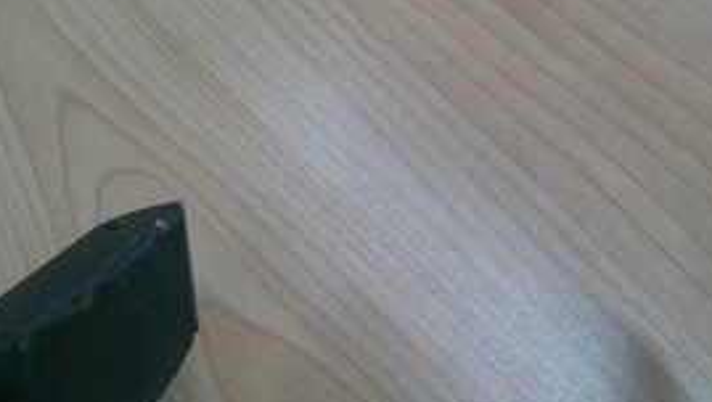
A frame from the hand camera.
Prompt: quick q: the spot at pixel 35,199 under 21 centimetres from the cam?
Response: yes

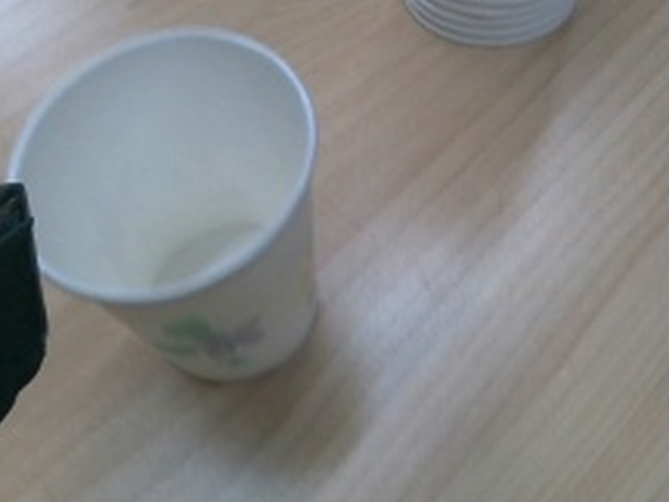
Prompt: quick q: the spot at pixel 627,175 under 40 centimetres from the cam?
Response: yes

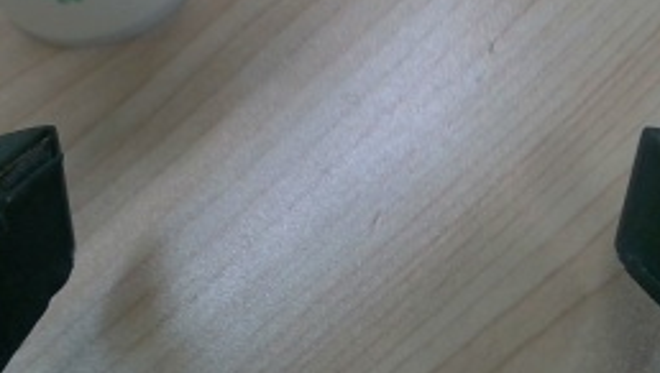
Prompt: quick q: the spot at pixel 234,289 under 8.1 centimetres from the cam?
Response: no

